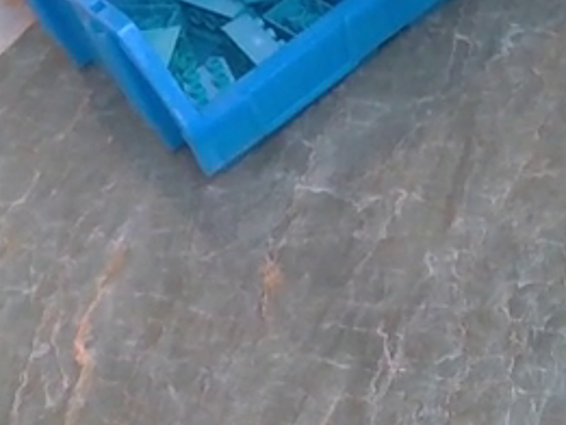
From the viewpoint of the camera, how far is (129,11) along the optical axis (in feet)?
2.032

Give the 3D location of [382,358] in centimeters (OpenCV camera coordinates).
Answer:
(4.8, 7.0, 40.9)

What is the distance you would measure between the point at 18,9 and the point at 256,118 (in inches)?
11.88

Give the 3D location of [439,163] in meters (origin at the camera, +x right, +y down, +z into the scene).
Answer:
(0.085, -0.026, 0.479)

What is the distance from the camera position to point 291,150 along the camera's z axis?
20.36 inches

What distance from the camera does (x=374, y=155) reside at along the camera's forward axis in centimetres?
49.7

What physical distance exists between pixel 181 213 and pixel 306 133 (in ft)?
0.295

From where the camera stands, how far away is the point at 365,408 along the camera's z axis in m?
0.395

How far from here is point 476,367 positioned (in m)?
0.394

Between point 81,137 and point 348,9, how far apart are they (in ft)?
0.672

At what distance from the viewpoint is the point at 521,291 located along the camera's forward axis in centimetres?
41.3

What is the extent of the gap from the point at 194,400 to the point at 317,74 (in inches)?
7.93

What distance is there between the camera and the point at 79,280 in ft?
1.633

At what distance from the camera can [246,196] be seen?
504 mm

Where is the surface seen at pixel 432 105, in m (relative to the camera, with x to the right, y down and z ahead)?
(0.086, -0.061, 0.508)

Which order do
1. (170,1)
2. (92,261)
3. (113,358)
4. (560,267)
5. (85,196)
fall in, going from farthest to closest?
(170,1) → (85,196) → (92,261) → (113,358) → (560,267)

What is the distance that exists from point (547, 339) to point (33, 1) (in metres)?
0.418

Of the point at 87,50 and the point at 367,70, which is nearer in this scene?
the point at 367,70

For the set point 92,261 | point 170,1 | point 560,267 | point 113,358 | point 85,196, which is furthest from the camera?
point 170,1

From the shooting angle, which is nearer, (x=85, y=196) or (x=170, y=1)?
(x=85, y=196)

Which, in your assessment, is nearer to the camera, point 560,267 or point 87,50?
point 560,267

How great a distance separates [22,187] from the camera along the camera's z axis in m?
0.568

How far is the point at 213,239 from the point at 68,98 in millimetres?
197
